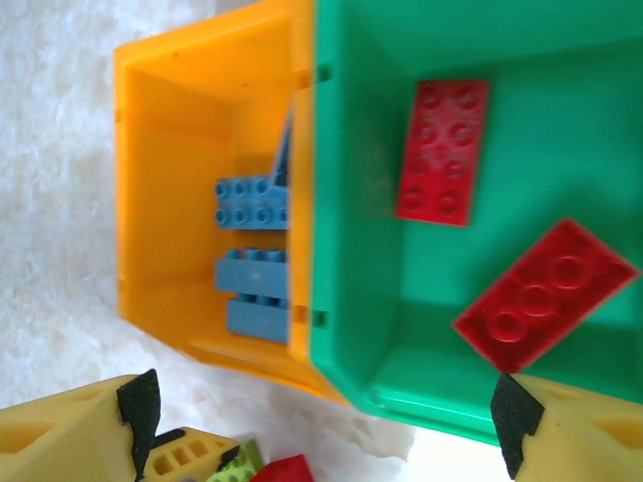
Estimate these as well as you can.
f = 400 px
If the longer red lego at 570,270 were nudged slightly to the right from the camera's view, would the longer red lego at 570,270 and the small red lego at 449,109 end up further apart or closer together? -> further apart
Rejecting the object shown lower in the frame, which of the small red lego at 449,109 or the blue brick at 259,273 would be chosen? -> the small red lego
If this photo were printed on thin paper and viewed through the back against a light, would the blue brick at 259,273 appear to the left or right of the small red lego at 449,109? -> right
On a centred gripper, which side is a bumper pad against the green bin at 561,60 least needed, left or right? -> left
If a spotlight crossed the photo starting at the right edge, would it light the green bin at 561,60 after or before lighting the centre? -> before
